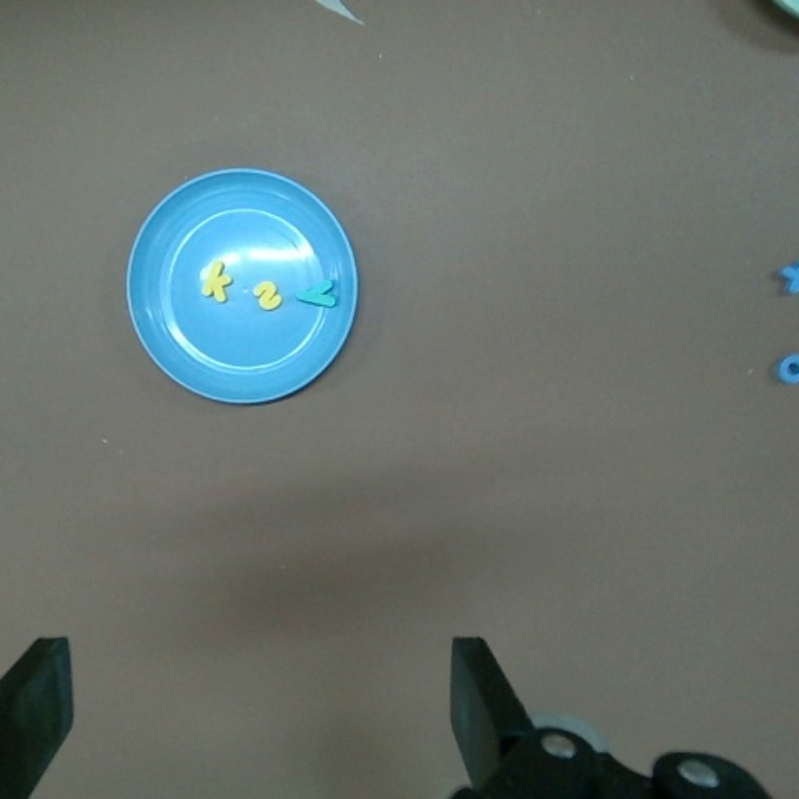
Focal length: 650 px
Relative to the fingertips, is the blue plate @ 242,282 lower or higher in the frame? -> higher
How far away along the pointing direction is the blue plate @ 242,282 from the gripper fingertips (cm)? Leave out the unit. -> 42
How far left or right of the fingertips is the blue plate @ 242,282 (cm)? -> left by 5
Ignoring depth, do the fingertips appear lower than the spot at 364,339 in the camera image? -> yes
